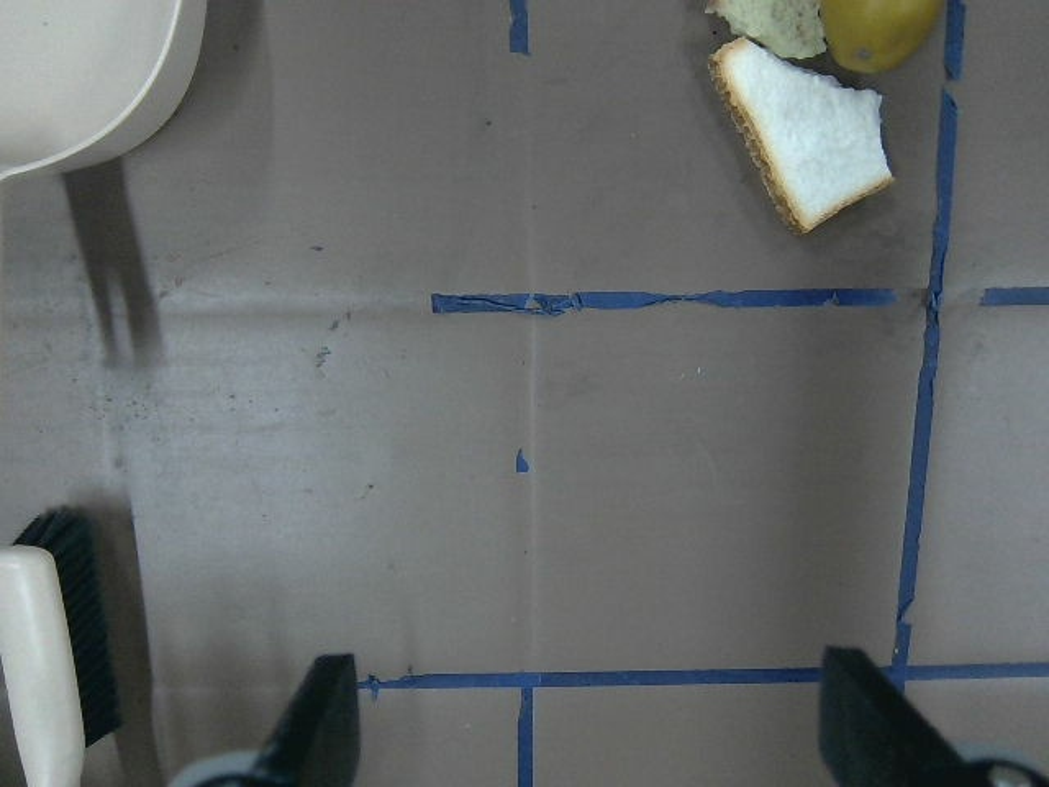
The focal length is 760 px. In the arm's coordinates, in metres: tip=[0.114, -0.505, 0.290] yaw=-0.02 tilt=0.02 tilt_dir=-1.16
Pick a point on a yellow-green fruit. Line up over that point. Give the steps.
Yellow-green fruit: at (872, 33)
Going straight down, the gripper lands at: (545, 426)
Gap right in the picture: about 0.160 m
Gap up in the picture: about 0.200 m
Picture right, in the arm's axes = (cos(yaw), sin(yaw)) = (cos(-0.02), sin(-0.02)) = (1.000, -0.020)
Picture up, in the arm's axes = (-sin(yaw), cos(yaw)) = (0.020, 1.000)
Move = gap right * picture right + gap up * picture up = 0.160 * (1.000, -0.020) + 0.200 * (0.020, 1.000) = (0.164, 0.197) m
Goal = tip + move = (0.114, -0.505) + (0.164, 0.197) = (0.278, -0.308) m
Length of the move = sqrt(0.164^2 + 0.197^2) = 0.256 m
Lined up to begin with (within 0.02 m)? 0.256 >= 0.02, so no
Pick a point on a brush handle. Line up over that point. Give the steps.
Brush handle: at (35, 632)
Going straight down, the gripper lands at: (545, 426)
Gap right in the picture: about -0.286 m
Gap up in the picture: about -0.100 m
Picture right, in the arm's axes = (cos(yaw), sin(yaw)) = (cos(-0.02), sin(-0.02)) = (1.000, -0.020)
Picture up, in the arm's axes = (-sin(yaw), cos(yaw)) = (0.020, 1.000)
Move = gap right * picture right + gap up * picture up = -0.286 * (1.000, -0.020) + (-0.100) * (0.020, 1.000) = (-0.288, -0.094) m
Goal = tip + move = (0.114, -0.505) + (-0.288, -0.094) = (-0.174, -0.599) m
Length of the move = sqrt((-0.288)^2 + (-0.094)^2) = 0.303 m
Lined up to begin with (within 0.02 m)? 0.303 >= 0.02, so no
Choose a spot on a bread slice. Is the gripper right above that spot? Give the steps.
Bread slice: at (810, 130)
Going straight down, the gripper lands at: (545, 426)
Gap right in the picture: about 0.145 m
Gap up in the picture: about 0.163 m
Picture right, in the arm's axes = (cos(yaw), sin(yaw)) = (cos(-0.02), sin(-0.02)) = (1.000, -0.020)
Picture up, in the arm's axes = (-sin(yaw), cos(yaw)) = (0.020, 1.000)
Move = gap right * picture right + gap up * picture up = 0.145 * (1.000, -0.020) + 0.163 * (0.020, 1.000) = (0.148, 0.160) m
Goal = tip + move = (0.114, -0.505) + (0.148, 0.160) = (0.262, -0.345) m
Length of the move = sqrt(0.148^2 + 0.160^2) = 0.218 m
Lined up (within 0.02 m)? 0.218 >= 0.02, so no
